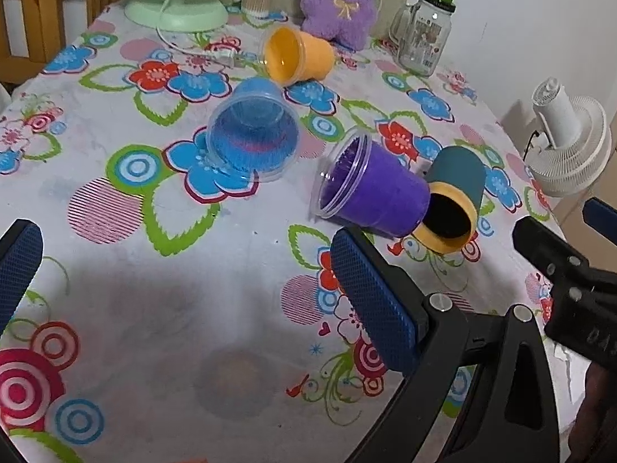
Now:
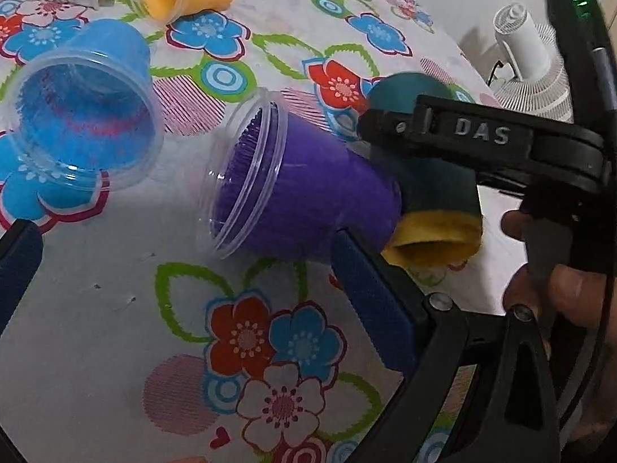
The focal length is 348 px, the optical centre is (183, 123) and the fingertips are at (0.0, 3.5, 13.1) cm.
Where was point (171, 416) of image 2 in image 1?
[296, 311]
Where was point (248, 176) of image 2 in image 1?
[350, 168]
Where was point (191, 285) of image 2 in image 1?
[309, 238]
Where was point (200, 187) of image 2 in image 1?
[312, 186]
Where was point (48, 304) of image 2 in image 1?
[224, 240]
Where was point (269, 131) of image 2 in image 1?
[363, 149]
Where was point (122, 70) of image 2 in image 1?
[287, 108]
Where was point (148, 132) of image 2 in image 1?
[286, 151]
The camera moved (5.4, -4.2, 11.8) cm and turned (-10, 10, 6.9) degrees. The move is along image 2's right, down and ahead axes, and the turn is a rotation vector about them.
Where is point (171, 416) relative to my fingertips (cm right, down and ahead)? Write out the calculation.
In image 1: (296, 311)
Lens distortion: too large to triangulate
Depth ≈ 10.5 cm
Right of the camera ≈ -0.5 cm
Down from the camera ≈ 12.0 cm
From the fingertips = (right, down, depth) - fingertips = (-0.5, 12.0, 10.5) - (0.0, 3.5, 13.1) = (-0.5, 8.5, -2.6) cm
Would closing now pinch that exact spot? no
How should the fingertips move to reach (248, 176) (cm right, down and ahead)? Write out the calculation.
In image 1: (350, 168)
Lens distortion: large, but it mostly cancels out here
Without the rotation = (350, 168) rotated by (10, -10, -6.9) degrees = (280, 91)
Parallax in y = 91 - 176 = -85 px
Pixels from centre = 91 - 123 = -32 px
Depth = (focal length · move down - pixels from centre · move ahead) / parallax = (348 · (-4.2) - (-32) · 11.8) / (-85) = (-1461.6 - (-377.6)) / (-85) = -1084 / (-85) = 12.8 cm
Right of the camera = (x - centre x) · depth / focal length = (248 - 183) · 12.8 / 348 = 2.4 cm
Down from the camera = (y - centre y) · depth / focal length = (176 - 123) · 12.8 / 348 = 1.9 cm
From the fingertips = (right, down, depth) - fingertips = (2.4, 1.9, 12.8) - (0.0, 3.5, 13.1) = (2.4, -1.6, -0.3) cm
Would closing now pinch that exact spot? maybe
